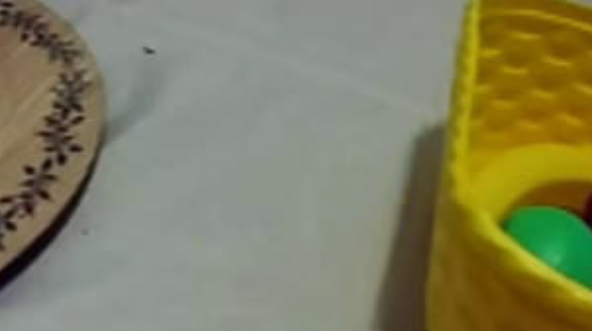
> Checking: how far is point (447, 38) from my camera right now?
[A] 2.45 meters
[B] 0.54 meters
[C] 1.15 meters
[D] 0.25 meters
B
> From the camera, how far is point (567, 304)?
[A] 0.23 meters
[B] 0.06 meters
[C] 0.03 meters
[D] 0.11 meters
A
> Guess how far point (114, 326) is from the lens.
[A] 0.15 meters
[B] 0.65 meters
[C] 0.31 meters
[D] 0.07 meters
C
